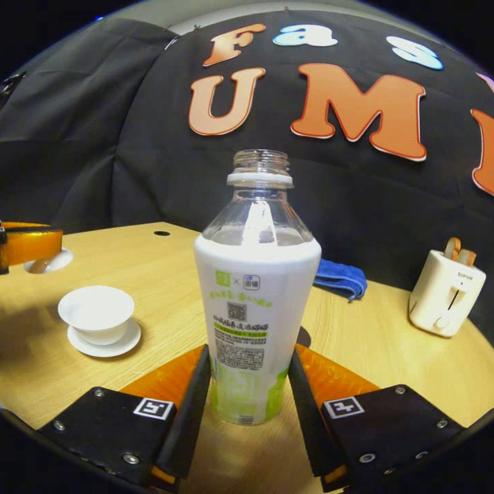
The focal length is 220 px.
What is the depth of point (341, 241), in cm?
50.8
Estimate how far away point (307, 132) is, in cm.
44.1
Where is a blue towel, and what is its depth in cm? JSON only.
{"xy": [341, 276], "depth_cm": 40.6}
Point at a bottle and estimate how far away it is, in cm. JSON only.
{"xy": [255, 248], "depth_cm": 8.0}
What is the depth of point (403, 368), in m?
0.207
